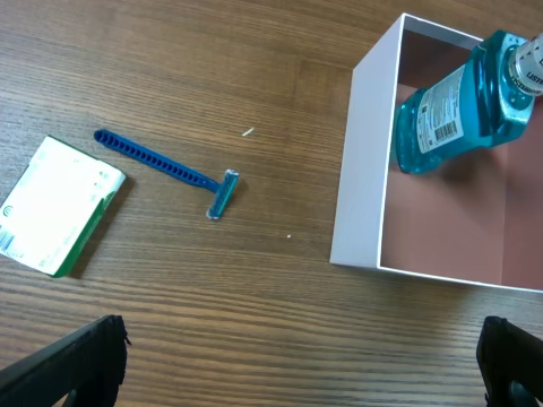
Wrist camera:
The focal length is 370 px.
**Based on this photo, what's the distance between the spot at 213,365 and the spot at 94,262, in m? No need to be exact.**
About 0.12 m, straight-line.

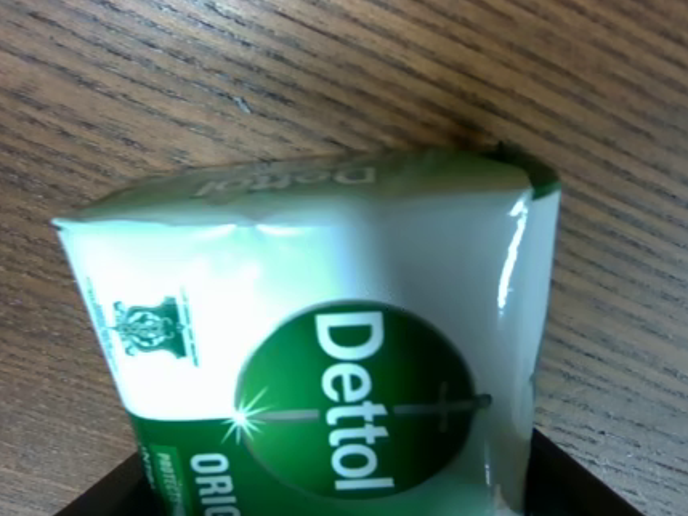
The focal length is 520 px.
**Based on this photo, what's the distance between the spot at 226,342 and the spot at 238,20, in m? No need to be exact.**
About 0.05 m, straight-line.

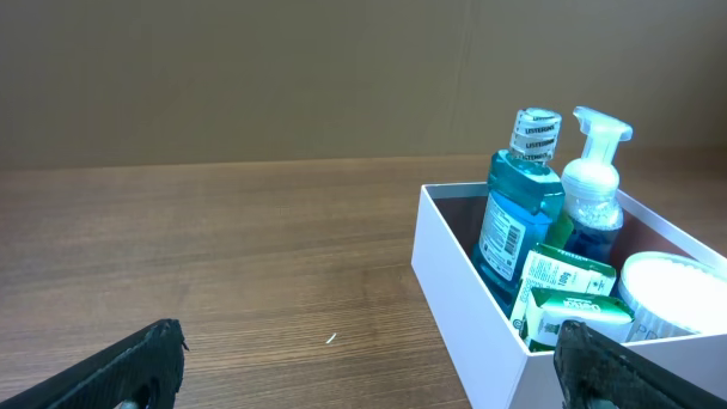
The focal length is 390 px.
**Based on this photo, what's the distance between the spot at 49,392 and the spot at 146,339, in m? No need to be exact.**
About 0.02 m, straight-line.

